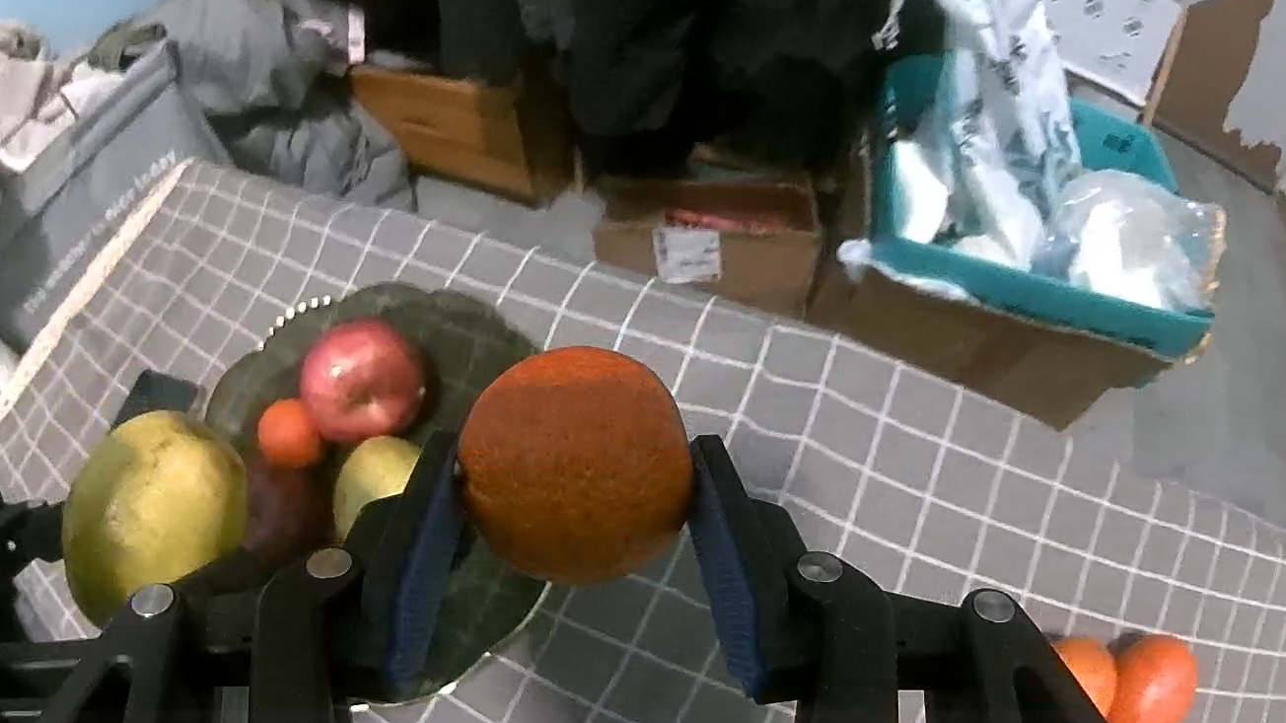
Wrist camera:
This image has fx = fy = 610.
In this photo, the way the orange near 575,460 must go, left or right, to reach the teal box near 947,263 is right.
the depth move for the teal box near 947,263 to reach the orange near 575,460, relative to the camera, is closer
